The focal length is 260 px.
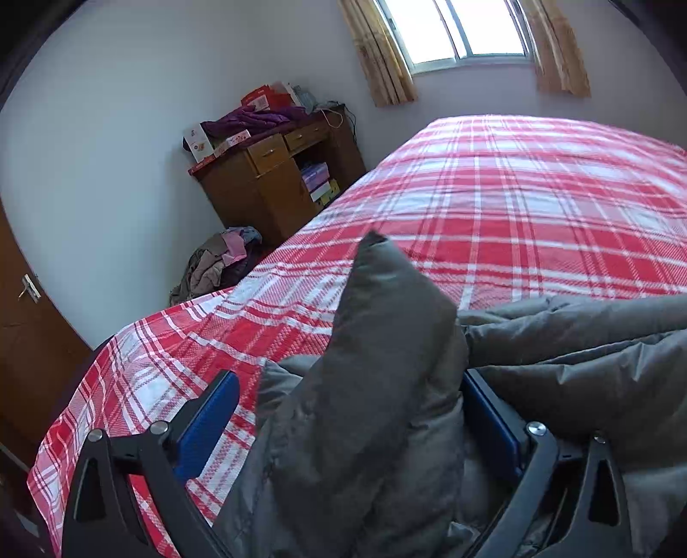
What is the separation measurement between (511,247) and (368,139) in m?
2.088

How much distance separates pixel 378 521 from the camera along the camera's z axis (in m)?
0.054

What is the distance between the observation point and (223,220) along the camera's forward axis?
63.40 inches

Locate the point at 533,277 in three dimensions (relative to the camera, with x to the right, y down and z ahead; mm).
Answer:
(140, -14, 161)

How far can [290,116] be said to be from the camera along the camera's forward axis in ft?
4.315

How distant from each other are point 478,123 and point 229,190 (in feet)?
4.371

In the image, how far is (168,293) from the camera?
136.3 cm

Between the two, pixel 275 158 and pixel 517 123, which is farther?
pixel 275 158

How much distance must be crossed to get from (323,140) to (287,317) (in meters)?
1.838

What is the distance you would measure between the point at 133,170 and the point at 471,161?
167.6cm

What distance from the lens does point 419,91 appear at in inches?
55.58

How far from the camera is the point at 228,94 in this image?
4.642 ft

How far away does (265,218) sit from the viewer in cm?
140.0

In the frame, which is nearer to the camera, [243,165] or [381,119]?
[243,165]

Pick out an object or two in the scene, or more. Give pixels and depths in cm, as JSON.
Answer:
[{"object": "plaid cover", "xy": [515, 206], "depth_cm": 23.2}, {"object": "jacket", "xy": [386, 365], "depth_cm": 7.0}, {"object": "wooden desk", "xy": [275, 180], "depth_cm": 131.4}]

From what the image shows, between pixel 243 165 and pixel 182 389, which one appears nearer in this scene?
pixel 182 389

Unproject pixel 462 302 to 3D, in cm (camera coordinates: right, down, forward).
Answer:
(8.1, 0.4, 17.2)

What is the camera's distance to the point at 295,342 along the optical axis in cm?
19.4
